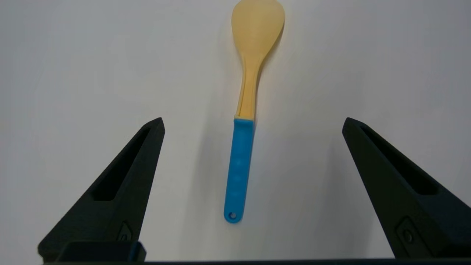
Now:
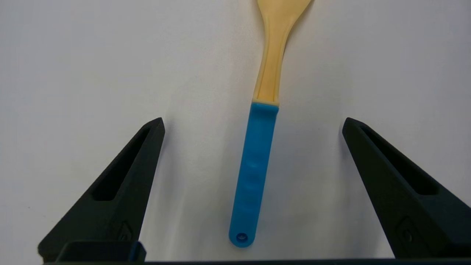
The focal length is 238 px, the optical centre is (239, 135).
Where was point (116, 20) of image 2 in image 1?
[139, 66]
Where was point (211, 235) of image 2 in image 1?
[212, 215]
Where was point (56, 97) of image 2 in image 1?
[102, 122]
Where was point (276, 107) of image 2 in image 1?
[254, 121]
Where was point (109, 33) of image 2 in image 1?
[135, 75]
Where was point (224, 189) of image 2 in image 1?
[221, 182]
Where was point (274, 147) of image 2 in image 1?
[255, 150]
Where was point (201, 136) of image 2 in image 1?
[202, 144]
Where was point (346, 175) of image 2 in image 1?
[311, 167]
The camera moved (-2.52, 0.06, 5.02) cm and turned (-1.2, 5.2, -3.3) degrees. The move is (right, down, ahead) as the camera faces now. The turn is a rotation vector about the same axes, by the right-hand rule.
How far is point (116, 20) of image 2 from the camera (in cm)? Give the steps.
Match in image 1: (139, 66)
Lens distortion: small
Without the rotation = (139, 66) rotated by (1.2, -5.2, 3.3) degrees = (116, 51)
Shift in y = 51 - 20 = 31 px
Pixels from centre = 51 - 135 = -84 px
Depth = (focal length * move down - pixels from centre * move ahead) / shift = (238 * 0.06 - (-84) * 5.02) / 31 = (14.28 - (-421.68)) / 31 = 435.96 / 31 = 14.1 cm
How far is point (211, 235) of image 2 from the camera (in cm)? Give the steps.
Match in image 1: (212, 215)
Lens distortion: small
Without the rotation = (212, 215) rotated by (1.2, -5.2, 3.3) degrees = (186, 208)
Shift in y = 208 - 235 = -27 px
Pixels from centre = 208 - 135 = 73 px
Depth = (focal length * move down - pixels from centre * move ahead) / shift = (238 * 0.06 - 73 * 5.02) / (-27) = (14.28 - 366.46) / (-27) = -352.18 / (-27) = 13.0 cm
